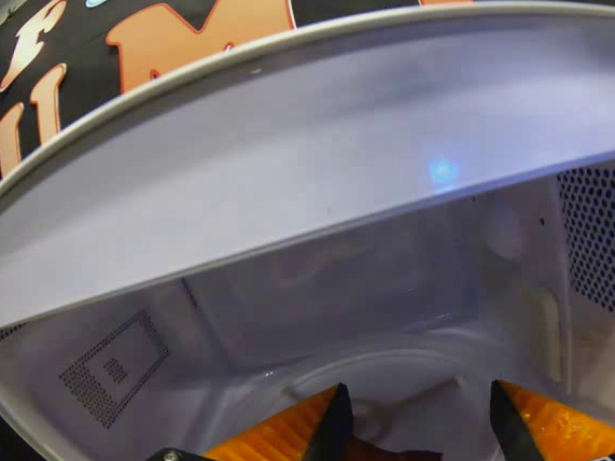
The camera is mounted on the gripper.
Q1. Please tell me the depth of point (409,266) as seen from the camera. Answer in centimetres. Round it.
A1. 29cm

Q2. what is distance of point (228,376) to the camera
Answer in centimetres. Round it.
A2. 34cm

Q3. For this image, determine the depth of point (141,153). Answer in centimetres. Round it.
A3. 6cm

Q4. Tell me the distance from the viewpoint to point (168,374). Answer in centimetres. Round it.
A4. 29cm

Q5. distance camera point (305,303)
Answer in centimetres. Round it.
A5. 32cm

Q6. Please report the distance between the lens and point (267,380). Answer in centimetres. Round it.
A6. 31cm

